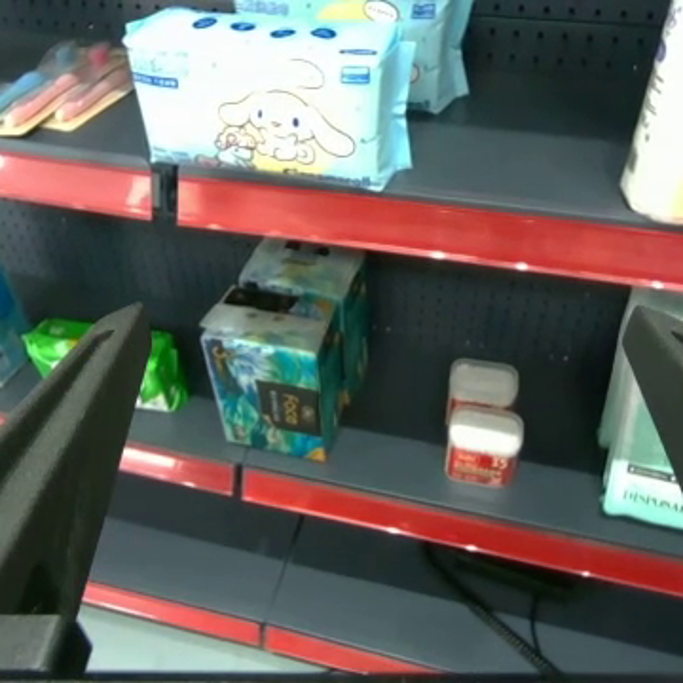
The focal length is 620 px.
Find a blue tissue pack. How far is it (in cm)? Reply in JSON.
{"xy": [272, 92], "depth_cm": 43.9}
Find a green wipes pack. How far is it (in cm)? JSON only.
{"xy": [52, 340], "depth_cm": 77.7}
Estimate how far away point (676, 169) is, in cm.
41.7
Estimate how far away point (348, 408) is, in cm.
82.9
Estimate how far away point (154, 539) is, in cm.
106.0
